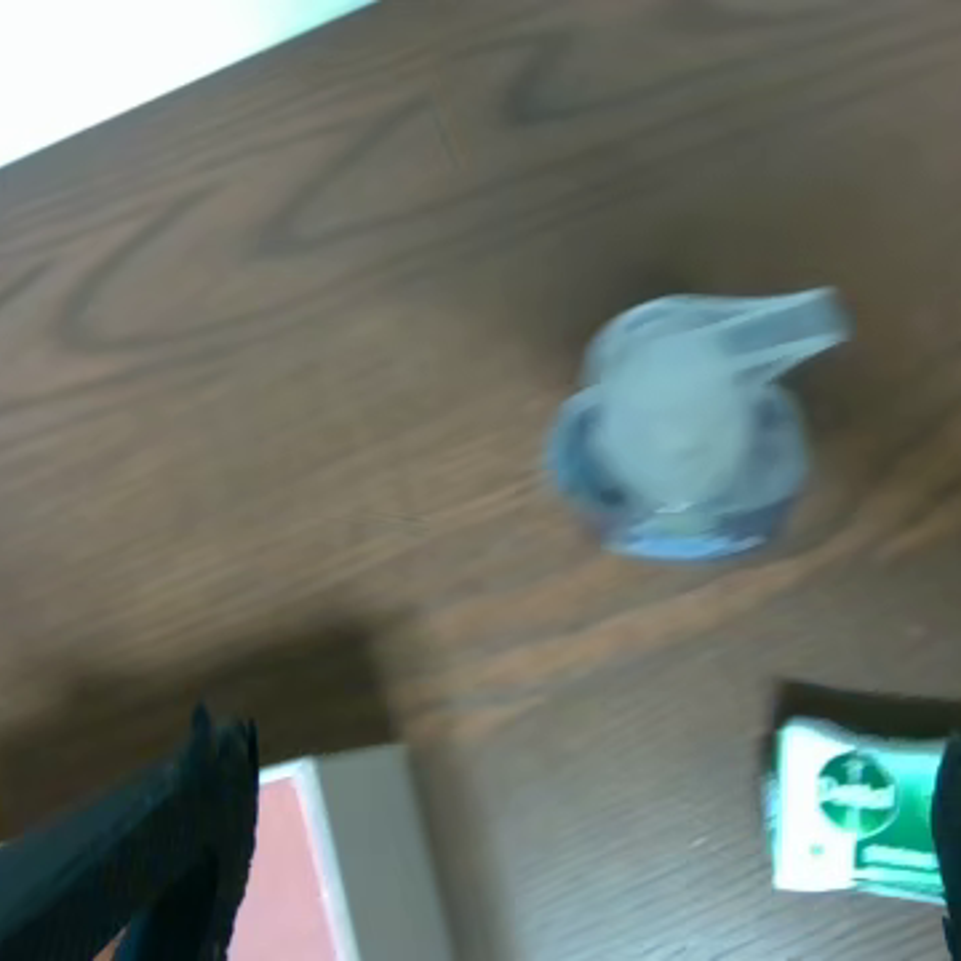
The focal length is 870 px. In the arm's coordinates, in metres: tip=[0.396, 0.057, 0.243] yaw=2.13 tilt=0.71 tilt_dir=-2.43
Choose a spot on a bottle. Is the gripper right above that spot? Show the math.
Bottle: pixel (674, 444)
Where the gripper would land: (680, 739)
Offset right in the picture: about 0.006 m
Offset up in the picture: about 0.075 m
Picture right, in the arm's axes = (cos(yaw), sin(yaw)) = (cos(2.13), sin(2.13)) = (-0.531, 0.848)
Picture up, in the arm's axes = (-sin(yaw), cos(yaw)) = (-0.848, -0.531)
Move = offset right * picture right + offset up * picture up = 0.006 * (-0.531, 0.848) + 0.075 * (-0.848, -0.531) = (-0.067, -0.035) m
New position = tip + move = (0.396, 0.057) + (-0.067, -0.035) = (0.329, 0.022) m
Length of the move = sqrt((-0.067)^2 + (-0.035)^2) = 0.076 m
Lined up (within 0.02 m)? 0.076 >= 0.02, so no
